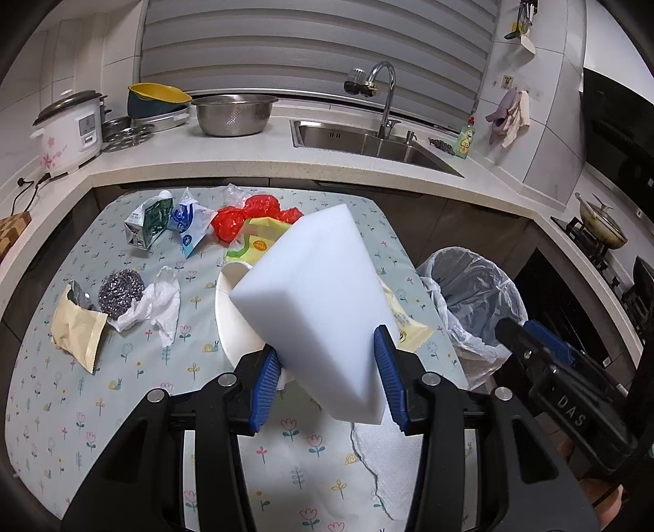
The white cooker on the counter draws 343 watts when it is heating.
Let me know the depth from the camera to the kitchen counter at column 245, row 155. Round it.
Roughly 20 inches.

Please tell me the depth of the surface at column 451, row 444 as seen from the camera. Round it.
It's 2 inches away.

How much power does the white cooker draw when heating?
343 watts

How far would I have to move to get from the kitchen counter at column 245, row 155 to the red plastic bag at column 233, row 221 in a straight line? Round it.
10 inches or so.

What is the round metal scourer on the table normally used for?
It is used for scrubbing stuck-on food off pots and pans.

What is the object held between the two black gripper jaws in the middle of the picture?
It is a plain white foam-like block.

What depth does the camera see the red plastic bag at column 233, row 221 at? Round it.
The red plastic bag at column 233, row 221 sits about 14 inches away.

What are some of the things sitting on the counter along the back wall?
A white cooker, stacked bowls, a metal bowl and a small bottle.

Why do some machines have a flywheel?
A flywheel stores rotational energy and helps keep the machine's speed steady.

